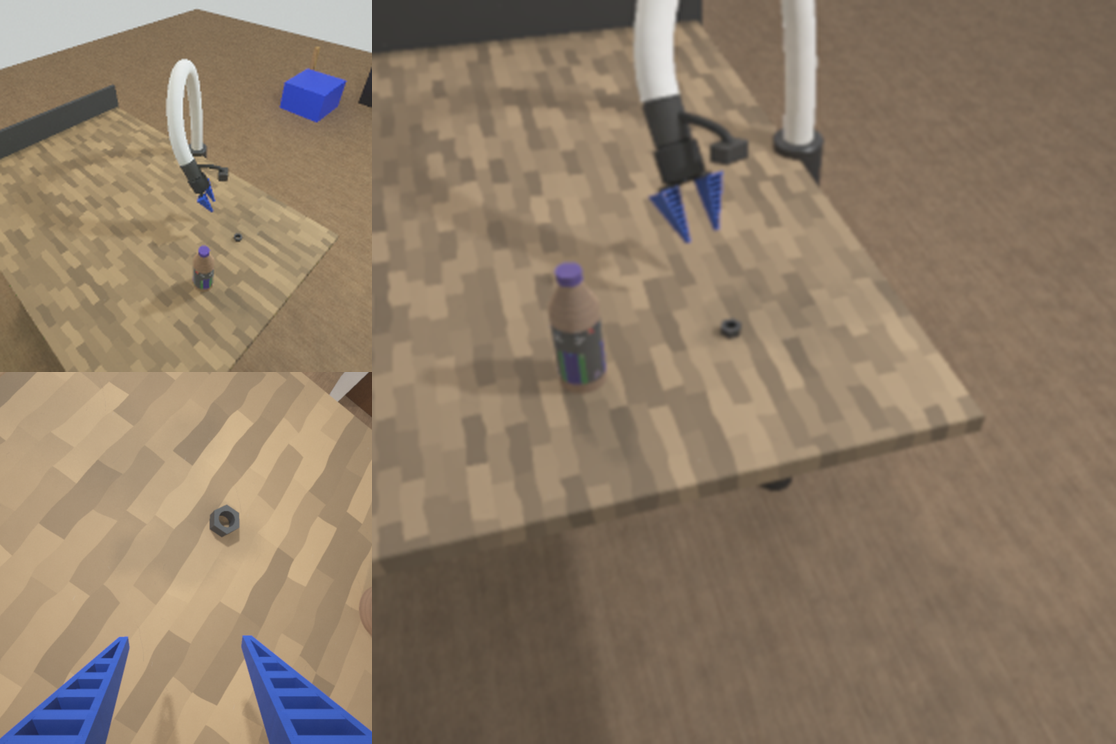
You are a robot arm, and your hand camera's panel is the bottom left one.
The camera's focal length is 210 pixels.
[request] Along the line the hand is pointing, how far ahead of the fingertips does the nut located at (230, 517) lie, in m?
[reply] 0.126 m
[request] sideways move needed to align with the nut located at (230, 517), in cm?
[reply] right 4.7 cm
